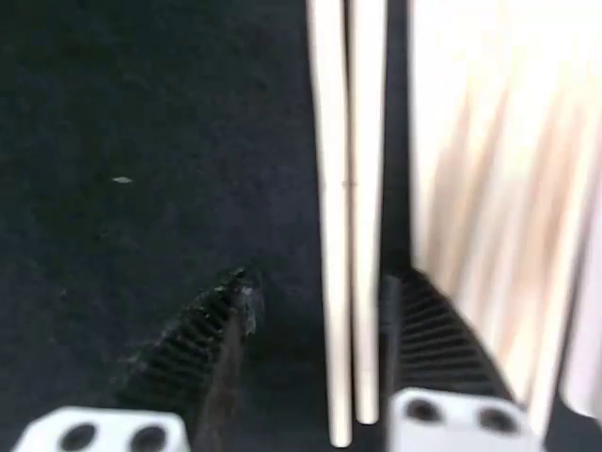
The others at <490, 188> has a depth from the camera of 10.8 centimeters.
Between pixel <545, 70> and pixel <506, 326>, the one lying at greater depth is pixel <506, 326>.
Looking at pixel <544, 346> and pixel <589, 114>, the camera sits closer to pixel <589, 114>.
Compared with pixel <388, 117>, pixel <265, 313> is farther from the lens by 2.4 centimeters.
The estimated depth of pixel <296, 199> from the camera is 10.7 centimeters.
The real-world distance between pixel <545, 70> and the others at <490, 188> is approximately 2.9 centimeters.
